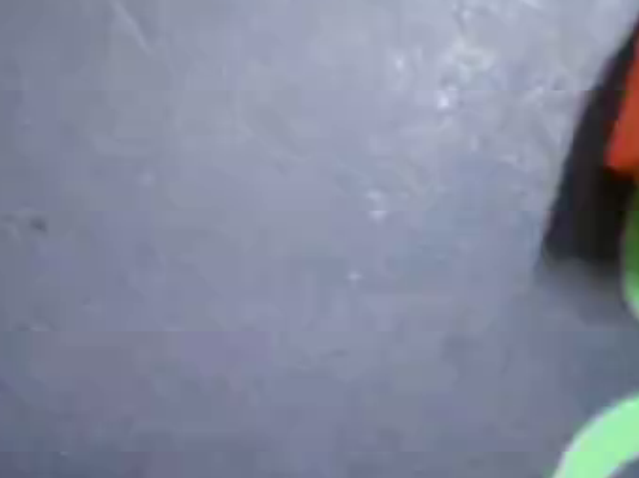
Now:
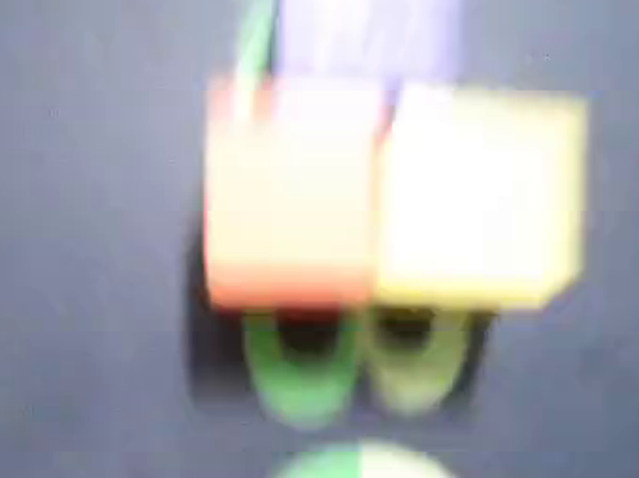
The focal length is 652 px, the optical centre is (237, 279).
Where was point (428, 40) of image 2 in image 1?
out of view
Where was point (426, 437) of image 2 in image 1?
out of view
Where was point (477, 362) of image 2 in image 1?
out of view
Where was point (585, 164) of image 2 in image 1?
out of view
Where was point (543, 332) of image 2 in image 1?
out of view
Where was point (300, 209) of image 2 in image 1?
out of view
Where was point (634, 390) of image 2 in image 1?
out of view
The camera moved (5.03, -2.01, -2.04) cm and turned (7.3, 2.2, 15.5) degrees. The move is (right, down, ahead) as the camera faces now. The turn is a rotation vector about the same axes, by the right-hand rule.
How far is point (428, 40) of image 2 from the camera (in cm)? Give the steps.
Match in image 1: out of view, so can't triangulate
Estimated depth ≈ 12.1 cm
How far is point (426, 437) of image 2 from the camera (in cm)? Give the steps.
Match in image 1: out of view, so can't triangulate
Estimated depth ≈ 11.9 cm
